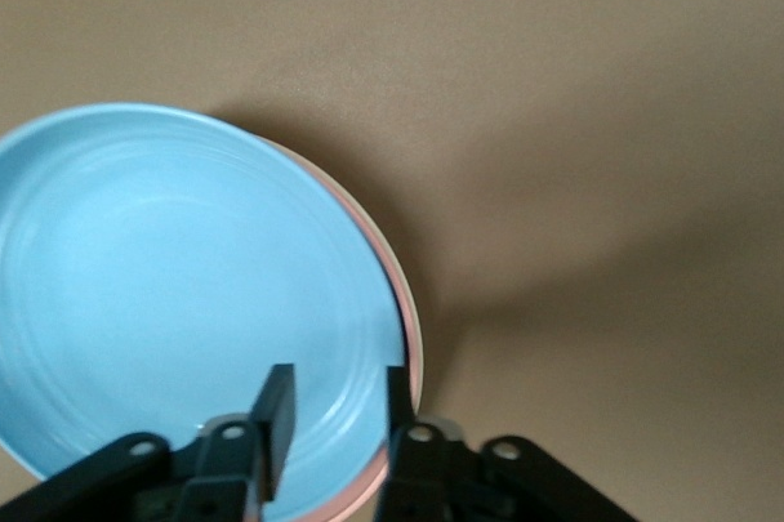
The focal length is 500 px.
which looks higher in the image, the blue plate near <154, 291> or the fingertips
In the image, the blue plate near <154, 291> appears higher than the fingertips.
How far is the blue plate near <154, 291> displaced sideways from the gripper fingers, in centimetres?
Close to 9.4 cm to the left.
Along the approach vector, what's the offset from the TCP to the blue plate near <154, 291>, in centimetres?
Still 7.6 cm.
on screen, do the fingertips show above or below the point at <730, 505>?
The fingertips appear above the point at <730, 505> in the photo.
